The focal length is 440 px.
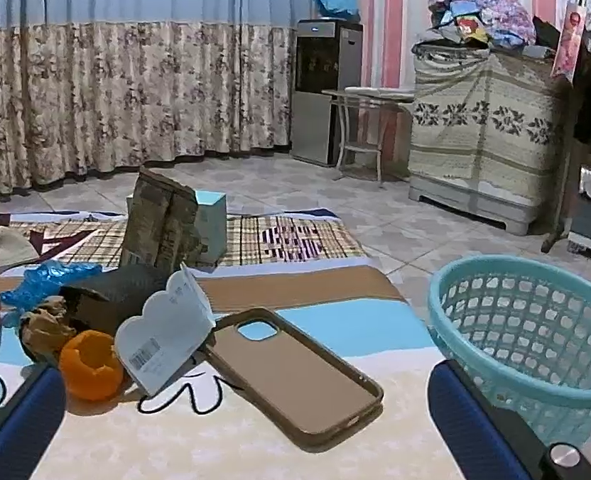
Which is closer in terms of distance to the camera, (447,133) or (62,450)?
(62,450)

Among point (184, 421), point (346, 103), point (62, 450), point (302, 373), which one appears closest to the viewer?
point (62, 450)

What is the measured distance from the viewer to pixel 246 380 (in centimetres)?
28.6

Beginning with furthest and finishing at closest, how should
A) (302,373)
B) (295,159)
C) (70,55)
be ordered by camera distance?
1. (295,159)
2. (70,55)
3. (302,373)

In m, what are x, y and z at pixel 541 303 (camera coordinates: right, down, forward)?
(0.302, 0.077, 0.470)

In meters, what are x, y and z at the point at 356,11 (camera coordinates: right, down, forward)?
(0.462, -1.572, 2.732)

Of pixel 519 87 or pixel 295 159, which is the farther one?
pixel 295 159

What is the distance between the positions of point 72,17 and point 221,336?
7.864 ft

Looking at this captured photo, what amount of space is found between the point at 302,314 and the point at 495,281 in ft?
0.813

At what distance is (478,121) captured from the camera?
196.9cm

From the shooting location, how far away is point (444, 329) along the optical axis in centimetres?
34.0

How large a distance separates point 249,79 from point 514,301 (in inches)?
108.10

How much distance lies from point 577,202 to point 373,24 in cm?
180.8

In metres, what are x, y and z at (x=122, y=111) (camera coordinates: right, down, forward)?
(-1.024, -0.779, 2.404)

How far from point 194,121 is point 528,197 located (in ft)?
6.782

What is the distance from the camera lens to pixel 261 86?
297.2 cm

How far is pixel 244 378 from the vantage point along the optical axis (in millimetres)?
290

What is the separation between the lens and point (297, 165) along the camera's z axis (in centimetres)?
294.1

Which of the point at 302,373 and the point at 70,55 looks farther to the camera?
the point at 70,55

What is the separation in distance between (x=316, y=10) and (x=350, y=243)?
2.841 meters

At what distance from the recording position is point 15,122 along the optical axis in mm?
1937

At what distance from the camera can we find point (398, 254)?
1.691 m

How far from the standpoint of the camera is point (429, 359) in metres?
0.333
